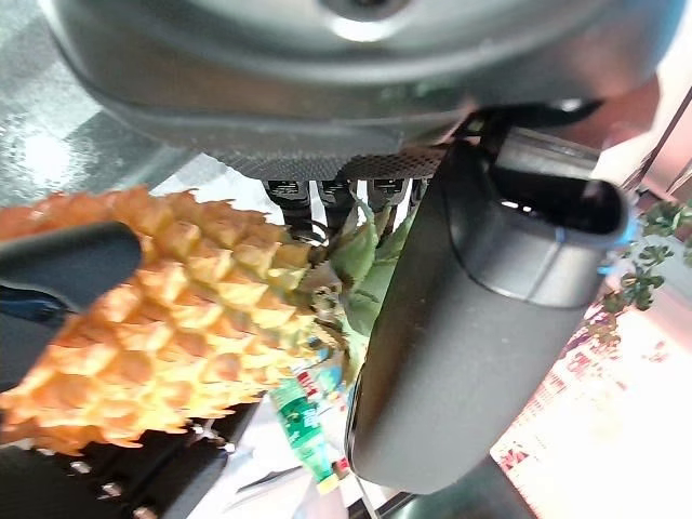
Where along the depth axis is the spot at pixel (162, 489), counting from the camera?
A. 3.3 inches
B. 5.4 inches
B
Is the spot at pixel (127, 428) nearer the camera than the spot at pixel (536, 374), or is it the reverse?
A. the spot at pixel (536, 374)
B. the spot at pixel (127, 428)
A
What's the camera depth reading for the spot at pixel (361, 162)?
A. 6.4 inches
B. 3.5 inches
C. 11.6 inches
B
